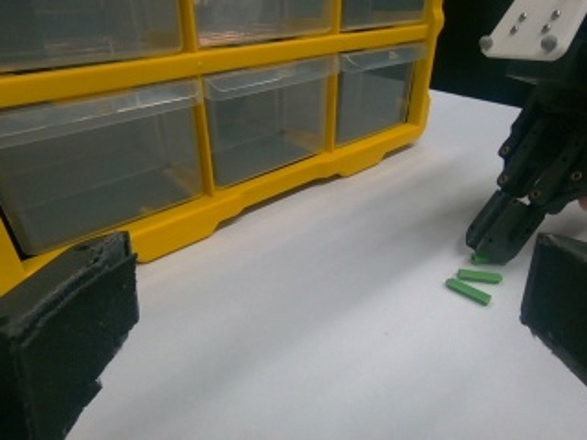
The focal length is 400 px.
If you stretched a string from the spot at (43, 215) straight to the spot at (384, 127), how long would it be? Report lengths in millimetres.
Approximately 304mm.
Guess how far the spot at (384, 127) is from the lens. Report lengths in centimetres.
It's 39.7cm away.
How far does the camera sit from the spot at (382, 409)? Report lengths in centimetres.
17.5cm.
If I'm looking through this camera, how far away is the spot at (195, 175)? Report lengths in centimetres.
27.3cm.
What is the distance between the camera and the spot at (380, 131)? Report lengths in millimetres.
394mm, roughly.
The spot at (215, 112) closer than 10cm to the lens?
No
